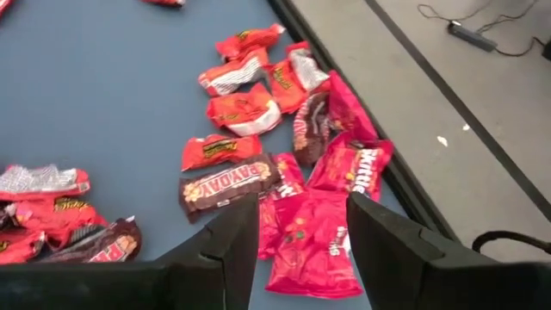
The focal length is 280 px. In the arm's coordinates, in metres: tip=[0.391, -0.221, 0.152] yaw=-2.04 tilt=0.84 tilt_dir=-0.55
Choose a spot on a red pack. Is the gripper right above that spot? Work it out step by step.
Red pack: pixel (312, 245)
Going straight down, the gripper lands at: (275, 254)
Offset right in the picture ≈ 0.029 m
Offset up in the picture ≈ 0.006 m
Picture right, in the arm's axes = (cos(yaw), sin(yaw)) = (cos(-2.04), sin(-2.04)) = (-0.452, -0.892)
Picture up, in the arm's axes = (-sin(yaw), cos(yaw)) = (0.892, -0.452)
Move = offset right × picture right + offset up × picture up = 0.029 × (-0.452, -0.892) + 0.006 × (0.892, -0.452) = (-0.008, -0.029) m
Target = tip + move = (0.391, -0.221) + (-0.008, -0.029) = (0.383, -0.250) m
Distance to move = √((-0.008)² + (-0.029)²) = 0.030 m
Lined up (within 0.02 m)? 0.030 ≥ 0.02, so no
